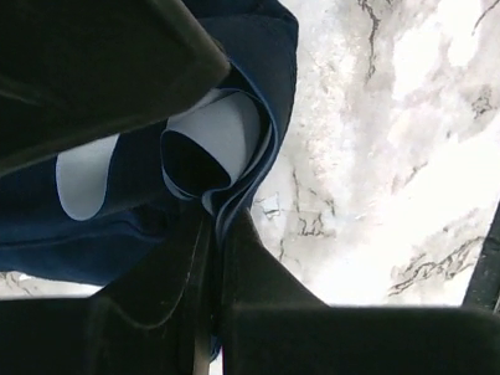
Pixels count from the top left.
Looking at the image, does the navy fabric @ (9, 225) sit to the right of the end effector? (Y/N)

N

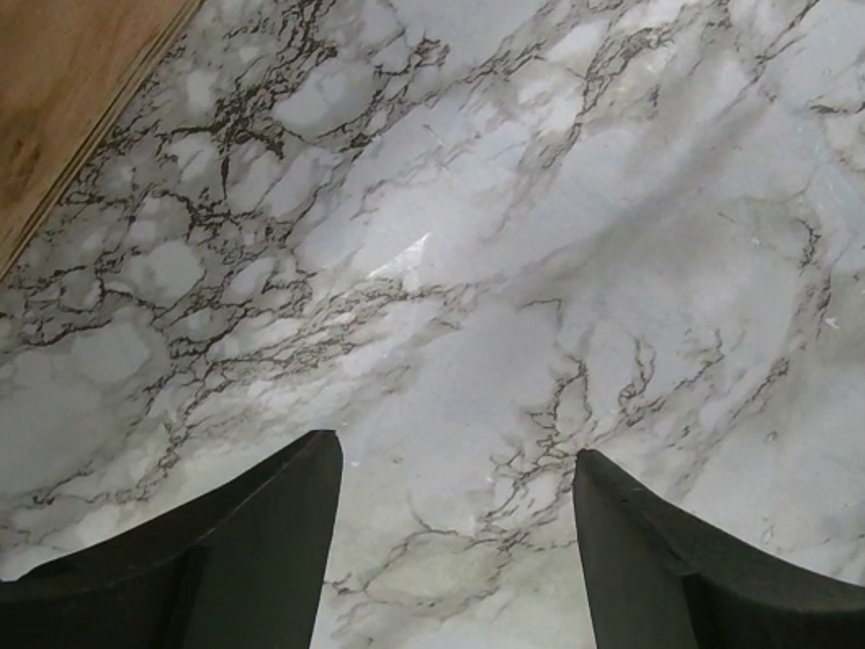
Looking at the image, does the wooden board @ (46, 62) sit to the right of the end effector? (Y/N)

N

